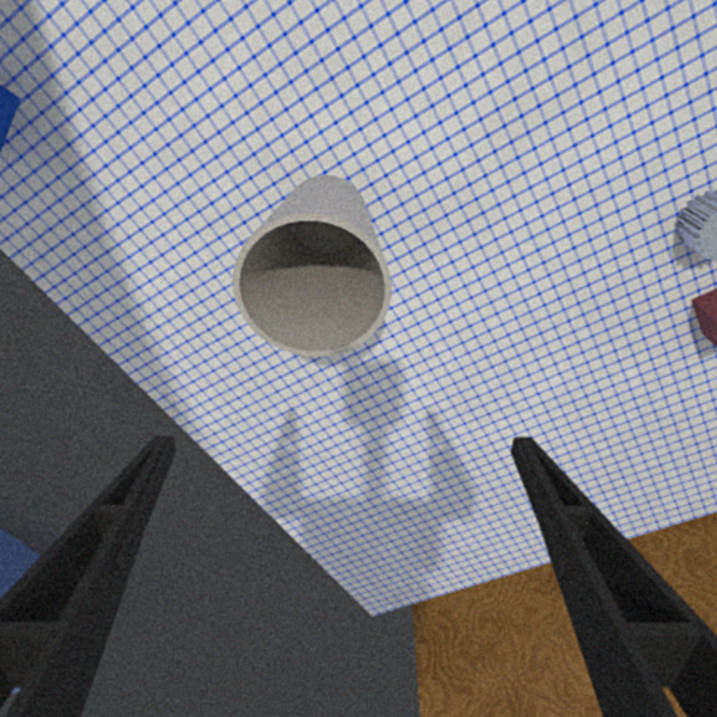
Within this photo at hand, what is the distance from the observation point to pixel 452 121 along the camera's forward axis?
276 millimetres

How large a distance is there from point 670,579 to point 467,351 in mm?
385

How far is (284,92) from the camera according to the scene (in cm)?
26.8

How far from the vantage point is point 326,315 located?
0.265m

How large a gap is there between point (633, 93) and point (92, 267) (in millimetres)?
330

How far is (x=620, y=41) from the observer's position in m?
0.254

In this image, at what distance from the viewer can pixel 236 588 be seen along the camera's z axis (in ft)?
7.110

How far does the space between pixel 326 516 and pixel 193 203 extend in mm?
288

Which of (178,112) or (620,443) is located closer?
(178,112)

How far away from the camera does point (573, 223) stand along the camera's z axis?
1.007 ft

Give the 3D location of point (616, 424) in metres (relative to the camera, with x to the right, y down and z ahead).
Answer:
(0.194, 0.050, 0.395)

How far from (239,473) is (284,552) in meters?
1.738

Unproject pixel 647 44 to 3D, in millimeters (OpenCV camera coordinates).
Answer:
(143, -156, 255)

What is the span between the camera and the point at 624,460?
16.37 inches

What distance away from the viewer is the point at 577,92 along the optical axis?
0.267m
